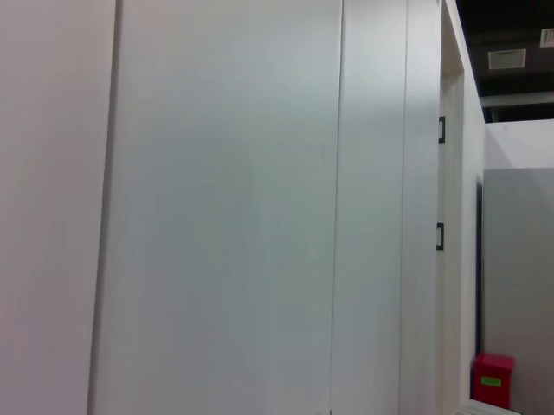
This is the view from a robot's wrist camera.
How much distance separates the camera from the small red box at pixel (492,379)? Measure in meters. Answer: 2.220
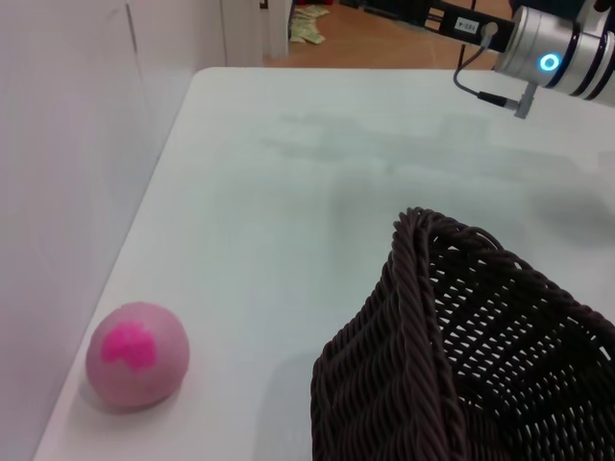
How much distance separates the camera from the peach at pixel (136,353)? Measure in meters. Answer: 0.353
